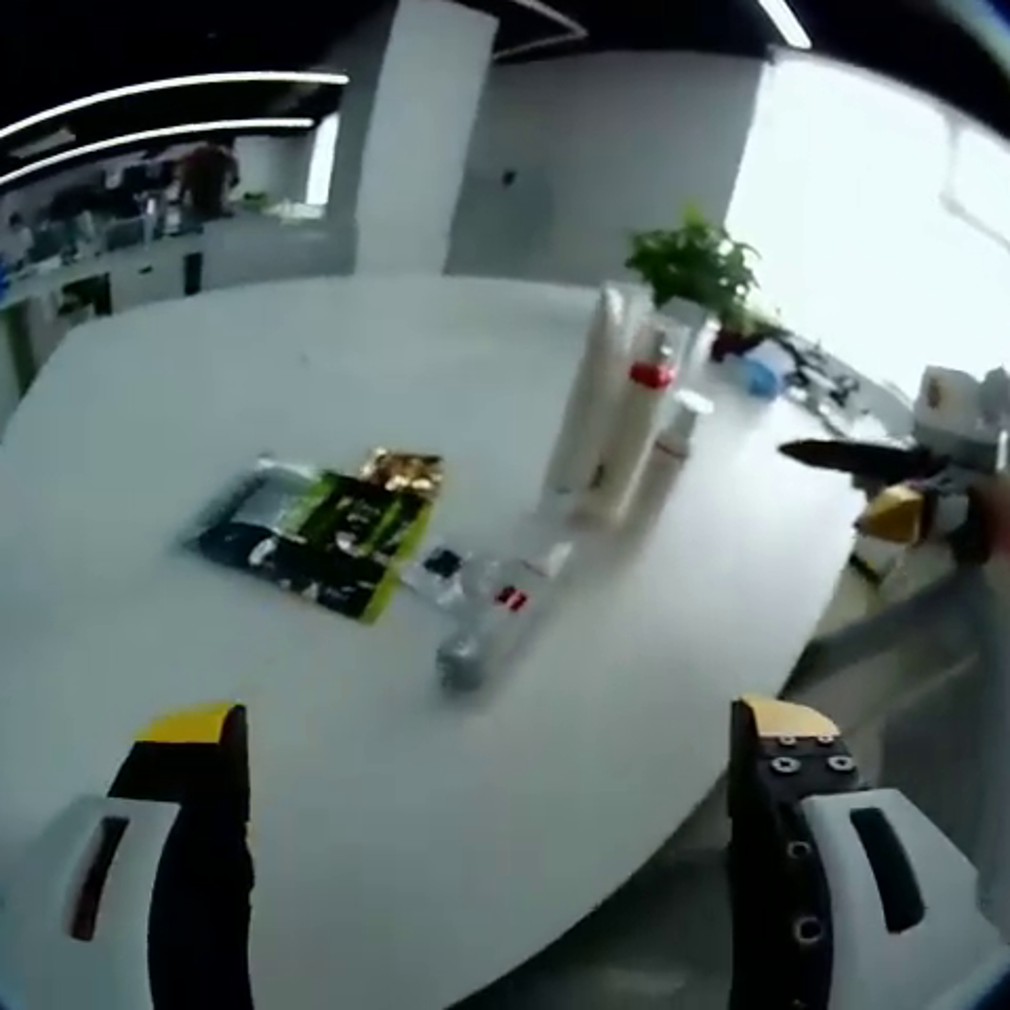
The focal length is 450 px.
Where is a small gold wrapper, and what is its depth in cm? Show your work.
Position in the image: (398, 472)
Edge pixels: (366, 462), (441, 479)
Apparent size = √((441 - 366)² + (479 - 462)²) = 77 px
True size ≈ 6.6 cm
Distance from the camera = focal length · true size / apparent size = 450 · 6.6 / 77 = 38.6 cm
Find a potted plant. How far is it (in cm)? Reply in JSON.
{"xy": [693, 264], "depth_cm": 80.6}
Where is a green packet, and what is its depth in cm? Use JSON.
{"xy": [325, 535], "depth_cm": 29.3}
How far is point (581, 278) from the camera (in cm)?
251.5
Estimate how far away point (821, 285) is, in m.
1.460
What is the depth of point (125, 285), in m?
1.388
